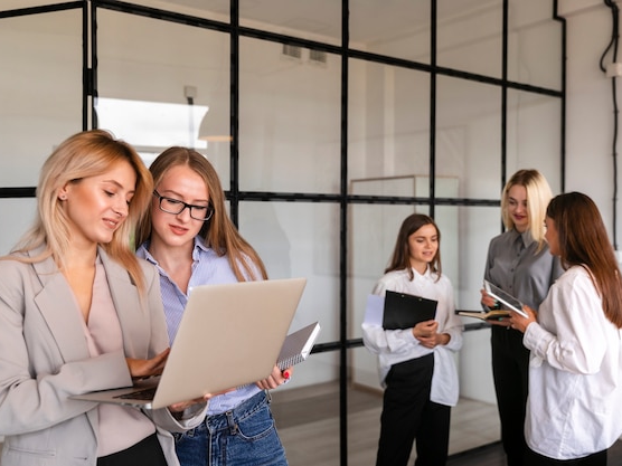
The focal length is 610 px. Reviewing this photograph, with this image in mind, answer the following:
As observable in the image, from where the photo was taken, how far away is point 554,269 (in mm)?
3005

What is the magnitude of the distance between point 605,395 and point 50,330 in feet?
6.50

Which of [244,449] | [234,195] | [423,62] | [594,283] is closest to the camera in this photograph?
[244,449]

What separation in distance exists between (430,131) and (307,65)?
916mm

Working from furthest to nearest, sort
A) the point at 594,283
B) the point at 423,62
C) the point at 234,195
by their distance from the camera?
the point at 423,62, the point at 234,195, the point at 594,283

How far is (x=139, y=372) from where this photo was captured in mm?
1346

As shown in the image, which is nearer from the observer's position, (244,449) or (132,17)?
(244,449)

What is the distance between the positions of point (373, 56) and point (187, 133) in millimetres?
1184

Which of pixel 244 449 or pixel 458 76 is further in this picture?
pixel 458 76

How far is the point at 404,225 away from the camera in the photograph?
306 centimetres

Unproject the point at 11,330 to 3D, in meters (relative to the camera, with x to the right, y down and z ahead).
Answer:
(-0.60, 0.20, 1.22)

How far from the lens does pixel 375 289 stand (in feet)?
9.79

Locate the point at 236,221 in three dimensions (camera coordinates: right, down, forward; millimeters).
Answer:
(-334, -50, 2740)

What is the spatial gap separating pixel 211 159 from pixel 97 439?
1587mm

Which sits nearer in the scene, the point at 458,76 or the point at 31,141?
the point at 31,141

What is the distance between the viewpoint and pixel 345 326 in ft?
10.3

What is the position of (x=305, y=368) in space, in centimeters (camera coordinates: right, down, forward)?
(-2, 66, 299)

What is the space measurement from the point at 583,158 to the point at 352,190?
1.97 m

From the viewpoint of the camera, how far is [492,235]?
155 inches

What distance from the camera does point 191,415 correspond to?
4.72 feet

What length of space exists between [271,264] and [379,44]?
1.36 metres

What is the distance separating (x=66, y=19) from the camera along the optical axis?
96.9 inches

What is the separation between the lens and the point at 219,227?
1.71m
